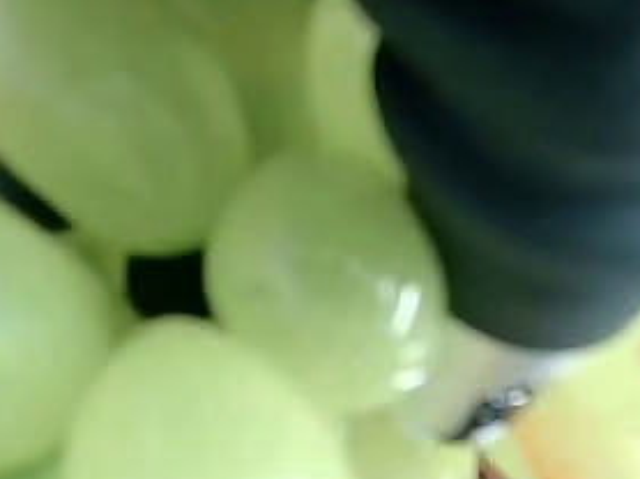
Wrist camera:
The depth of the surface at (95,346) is 6.7 cm.
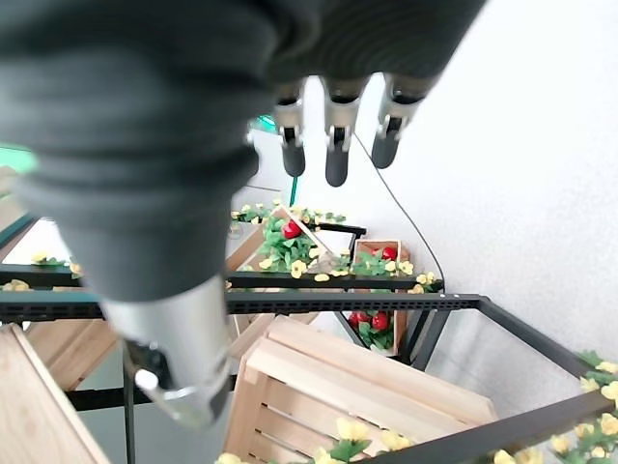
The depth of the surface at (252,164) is 7.4 cm.
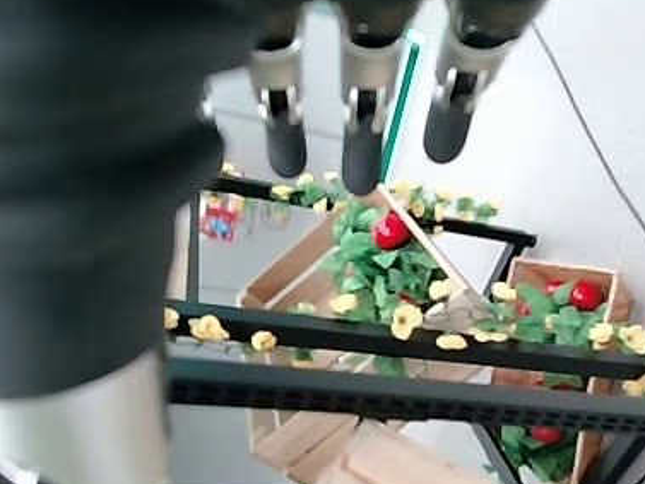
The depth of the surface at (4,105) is 5.5 cm.
